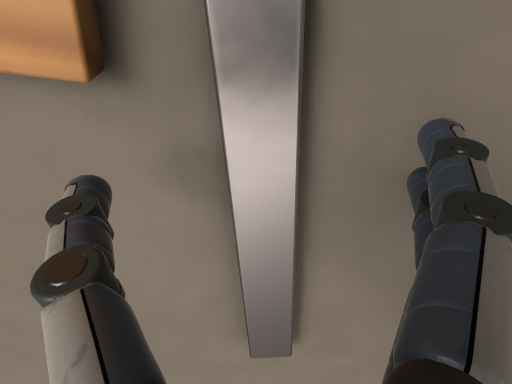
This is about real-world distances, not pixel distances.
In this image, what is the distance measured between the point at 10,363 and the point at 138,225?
8.87 inches

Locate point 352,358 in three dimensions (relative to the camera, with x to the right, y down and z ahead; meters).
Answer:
(0.091, 0.157, 0.296)

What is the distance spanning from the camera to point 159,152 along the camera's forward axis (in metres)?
0.158

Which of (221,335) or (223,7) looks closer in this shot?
(223,7)

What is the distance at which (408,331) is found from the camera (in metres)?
0.052

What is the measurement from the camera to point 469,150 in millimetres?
87

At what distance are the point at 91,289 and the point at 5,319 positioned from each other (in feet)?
0.795

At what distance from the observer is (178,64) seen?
133 millimetres

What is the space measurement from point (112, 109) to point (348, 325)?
9.33 inches

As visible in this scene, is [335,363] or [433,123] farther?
[335,363]

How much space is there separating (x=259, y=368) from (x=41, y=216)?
9.28 inches

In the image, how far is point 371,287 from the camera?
0.230 meters

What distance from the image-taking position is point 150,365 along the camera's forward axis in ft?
0.201

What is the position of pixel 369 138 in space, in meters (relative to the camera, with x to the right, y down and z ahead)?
(0.056, -0.027, 0.156)

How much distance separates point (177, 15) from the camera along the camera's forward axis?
0.399 ft

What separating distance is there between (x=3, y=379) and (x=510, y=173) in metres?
0.447

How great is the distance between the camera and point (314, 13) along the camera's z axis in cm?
12.3

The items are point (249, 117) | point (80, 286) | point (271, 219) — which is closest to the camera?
point (80, 286)

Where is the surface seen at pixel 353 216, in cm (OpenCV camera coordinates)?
(5.8, 1.5, 18.7)

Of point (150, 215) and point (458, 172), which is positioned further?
point (150, 215)

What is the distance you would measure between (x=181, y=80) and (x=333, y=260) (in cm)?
14.7

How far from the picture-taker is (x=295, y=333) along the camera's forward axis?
0.873 feet

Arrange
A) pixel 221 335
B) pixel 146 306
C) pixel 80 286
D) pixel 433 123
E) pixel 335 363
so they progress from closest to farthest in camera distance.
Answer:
pixel 80 286
pixel 433 123
pixel 146 306
pixel 221 335
pixel 335 363
